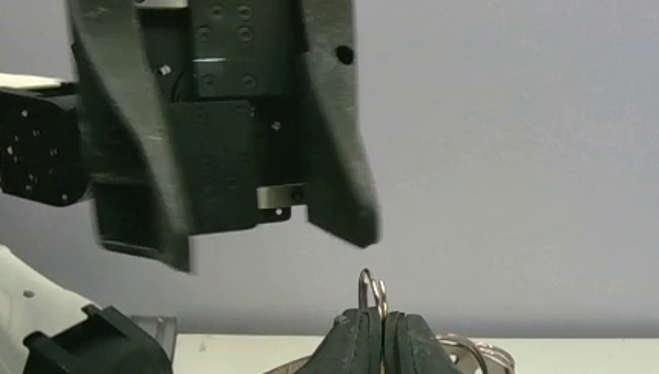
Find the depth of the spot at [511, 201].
Approx. 30.0 inches.

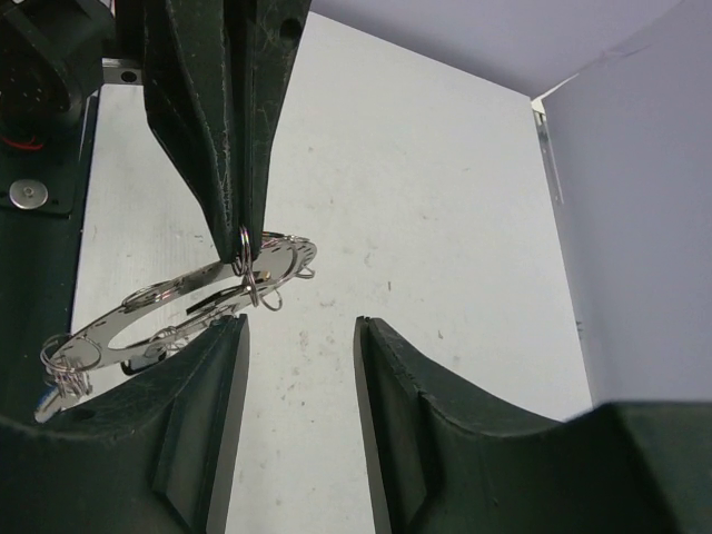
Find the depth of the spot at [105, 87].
Approx. 18.7 inches.

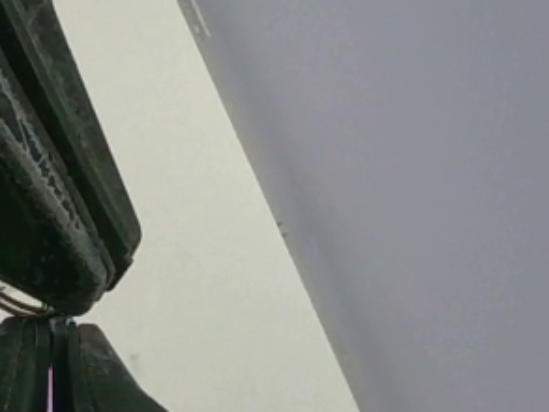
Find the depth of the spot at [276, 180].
Approx. 33.4 inches.

